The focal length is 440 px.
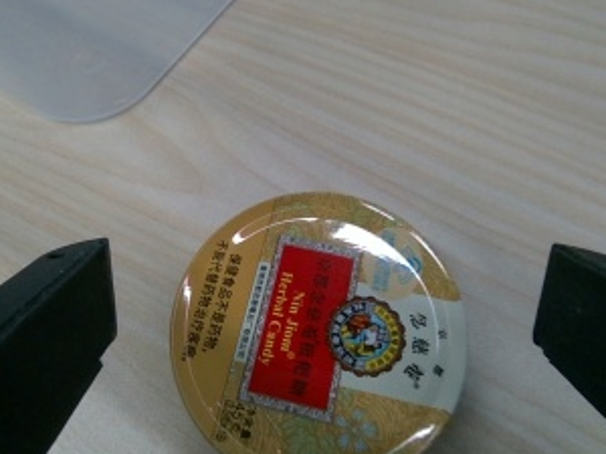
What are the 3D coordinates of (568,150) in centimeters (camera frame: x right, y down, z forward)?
(8.9, -2.6, 15.1)

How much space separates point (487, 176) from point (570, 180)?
27mm

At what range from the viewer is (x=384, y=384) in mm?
98

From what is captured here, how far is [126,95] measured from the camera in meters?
0.158

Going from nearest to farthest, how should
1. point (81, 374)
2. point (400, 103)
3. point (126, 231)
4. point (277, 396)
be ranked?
point (81, 374), point (277, 396), point (126, 231), point (400, 103)

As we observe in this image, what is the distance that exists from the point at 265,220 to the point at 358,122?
0.061 meters

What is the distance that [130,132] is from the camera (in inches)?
5.96

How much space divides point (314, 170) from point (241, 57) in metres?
0.057

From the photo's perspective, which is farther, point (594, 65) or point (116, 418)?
point (594, 65)

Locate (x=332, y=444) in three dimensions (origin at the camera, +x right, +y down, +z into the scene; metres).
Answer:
(0.006, 0.046, 0.094)

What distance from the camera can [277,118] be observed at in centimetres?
15.5

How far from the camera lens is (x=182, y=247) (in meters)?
0.135

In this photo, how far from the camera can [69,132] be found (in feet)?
0.496

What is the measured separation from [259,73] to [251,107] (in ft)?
0.053

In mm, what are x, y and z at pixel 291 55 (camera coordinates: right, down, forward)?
(-4, -65, 166)

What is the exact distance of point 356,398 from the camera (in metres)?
0.097

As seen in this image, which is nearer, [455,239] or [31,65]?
[455,239]

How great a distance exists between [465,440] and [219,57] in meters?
0.150

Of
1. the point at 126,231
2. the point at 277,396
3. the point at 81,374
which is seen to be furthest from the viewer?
the point at 126,231

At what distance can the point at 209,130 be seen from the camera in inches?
5.99

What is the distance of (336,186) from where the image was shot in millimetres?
144

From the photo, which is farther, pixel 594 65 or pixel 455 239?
pixel 594 65

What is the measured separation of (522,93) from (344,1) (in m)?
0.078
